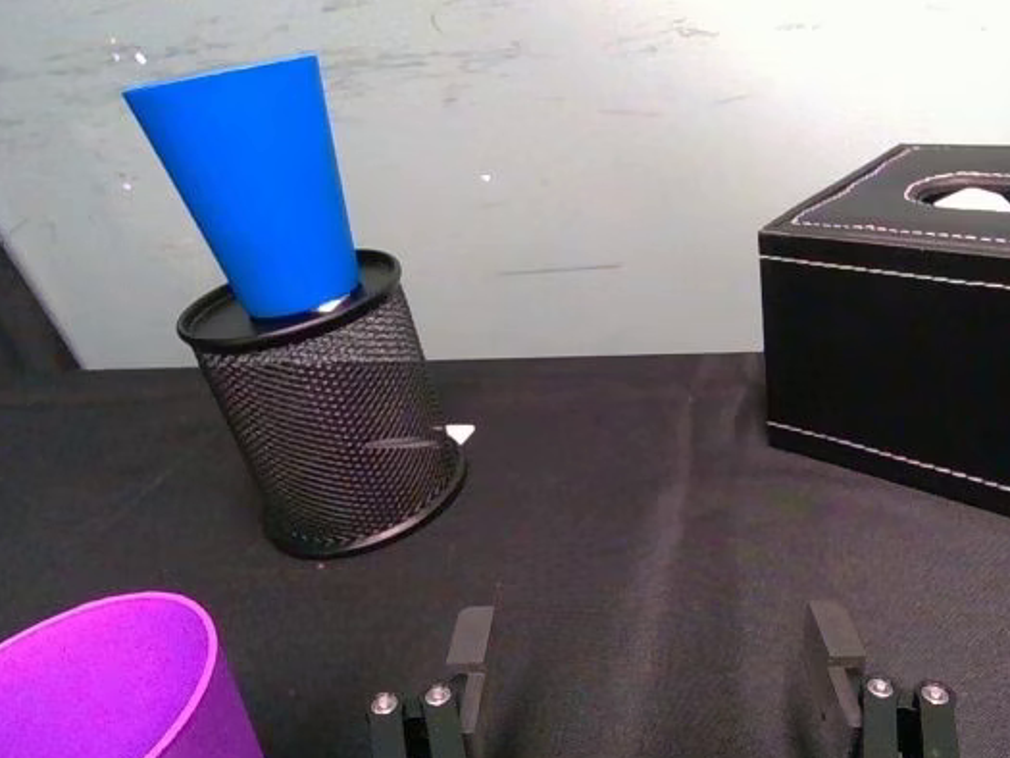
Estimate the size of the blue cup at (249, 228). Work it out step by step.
True size ≈ 8.4 cm
Endpoints: (219, 71), (267, 318)
Apparent size = √((267 − 219)² + (318 − 71)²) = 252 px
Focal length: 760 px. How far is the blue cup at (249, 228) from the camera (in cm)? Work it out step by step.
Depth = focal length × true size ÷ apparent size = 760 × 8.4 ÷ 252 = 25.3 cm
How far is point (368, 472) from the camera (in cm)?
28.8
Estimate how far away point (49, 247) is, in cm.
85.9
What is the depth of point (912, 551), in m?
0.251
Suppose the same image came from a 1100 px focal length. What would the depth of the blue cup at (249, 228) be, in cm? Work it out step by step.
Depth = focal length × true size ÷ apparent size = 1100 × 8.4 ÷ 252 = 36.7 cm
